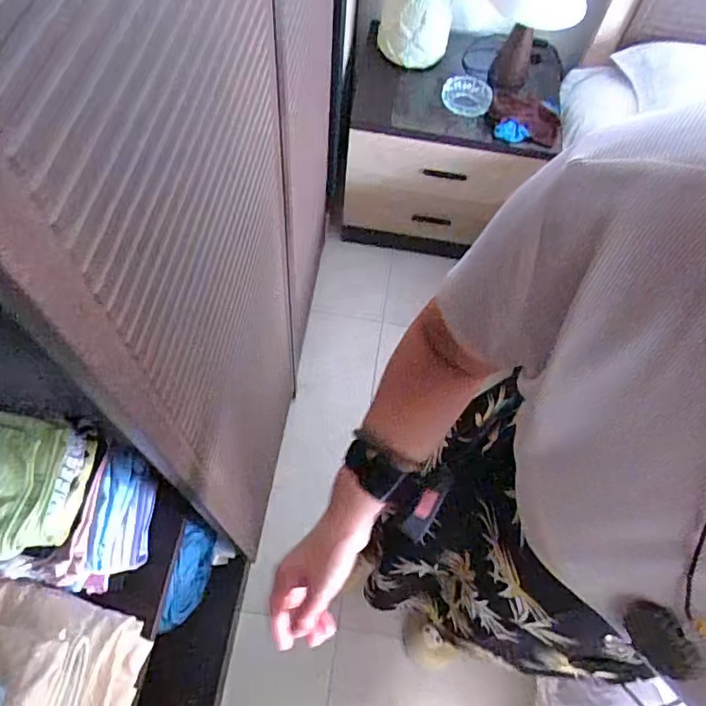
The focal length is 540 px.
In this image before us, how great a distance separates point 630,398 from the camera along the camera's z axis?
253 mm

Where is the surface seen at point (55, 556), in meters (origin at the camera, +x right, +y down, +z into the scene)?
(-0.376, 0.257, 0.685)

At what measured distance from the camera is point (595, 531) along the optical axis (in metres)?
0.30

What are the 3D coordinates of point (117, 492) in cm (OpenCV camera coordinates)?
(-32.6, 19.3, 74.9)

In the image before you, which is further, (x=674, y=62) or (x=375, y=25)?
(x=375, y=25)

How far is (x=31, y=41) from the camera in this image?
192 millimetres

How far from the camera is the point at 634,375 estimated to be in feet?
0.81

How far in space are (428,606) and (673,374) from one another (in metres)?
0.96

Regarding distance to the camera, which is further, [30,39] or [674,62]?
[674,62]

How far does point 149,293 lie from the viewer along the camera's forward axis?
2.750 feet

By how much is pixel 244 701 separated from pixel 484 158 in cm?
138.7

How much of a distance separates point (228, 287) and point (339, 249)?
715mm

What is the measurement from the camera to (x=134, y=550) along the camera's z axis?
2.513ft

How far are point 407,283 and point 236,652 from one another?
1.10 m

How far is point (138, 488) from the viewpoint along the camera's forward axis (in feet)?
2.54

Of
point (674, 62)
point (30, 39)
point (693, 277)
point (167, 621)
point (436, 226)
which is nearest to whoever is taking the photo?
point (30, 39)

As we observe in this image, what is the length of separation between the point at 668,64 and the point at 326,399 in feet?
3.90

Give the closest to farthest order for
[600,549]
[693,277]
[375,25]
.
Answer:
[693,277]
[600,549]
[375,25]

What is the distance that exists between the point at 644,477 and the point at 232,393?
3.374 ft

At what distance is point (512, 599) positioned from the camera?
63.4 centimetres

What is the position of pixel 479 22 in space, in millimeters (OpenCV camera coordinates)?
(321, -837, 1371)

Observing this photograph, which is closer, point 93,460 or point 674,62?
point 93,460

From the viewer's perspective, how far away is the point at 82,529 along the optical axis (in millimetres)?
708
